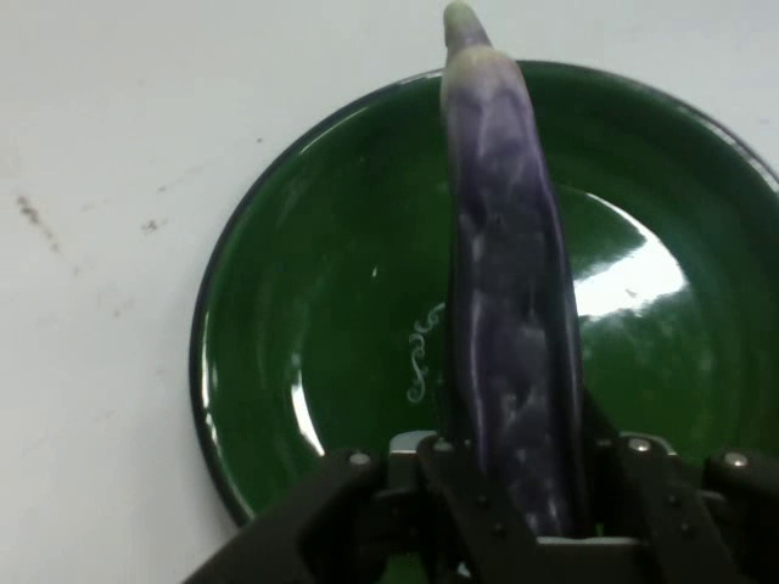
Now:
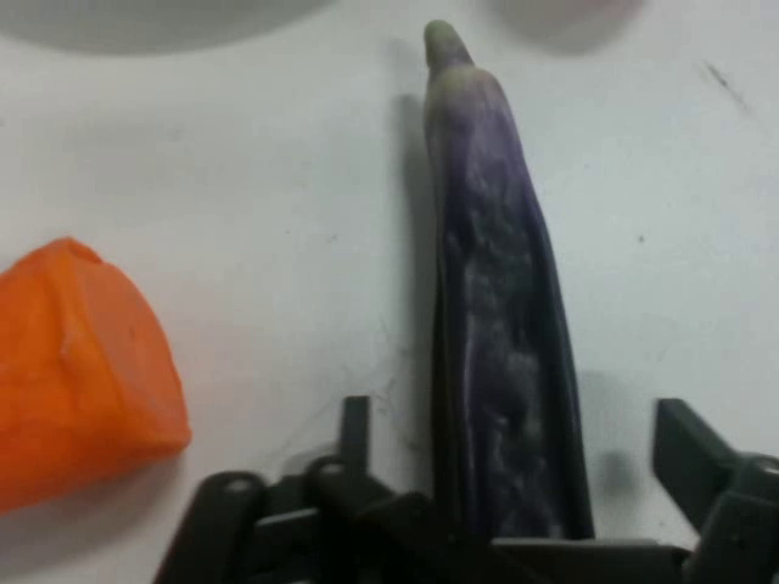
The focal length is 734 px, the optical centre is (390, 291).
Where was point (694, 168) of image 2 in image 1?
out of view
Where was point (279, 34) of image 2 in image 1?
out of view
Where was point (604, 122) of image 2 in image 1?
out of view
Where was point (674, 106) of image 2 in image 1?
out of view
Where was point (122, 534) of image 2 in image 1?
out of view
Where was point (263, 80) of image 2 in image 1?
out of view
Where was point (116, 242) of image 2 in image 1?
out of view
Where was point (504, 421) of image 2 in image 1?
moved
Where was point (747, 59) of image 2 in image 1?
out of view
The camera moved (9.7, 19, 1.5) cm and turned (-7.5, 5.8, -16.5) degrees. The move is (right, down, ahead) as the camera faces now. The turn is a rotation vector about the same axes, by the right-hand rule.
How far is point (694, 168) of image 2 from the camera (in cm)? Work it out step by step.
In image 1: out of view, so can't triangulate
Estimated depth ≈ 24.8 cm
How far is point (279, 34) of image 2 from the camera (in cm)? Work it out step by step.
In image 1: out of view, so can't triangulate
Estimated depth ≈ 25.3 cm
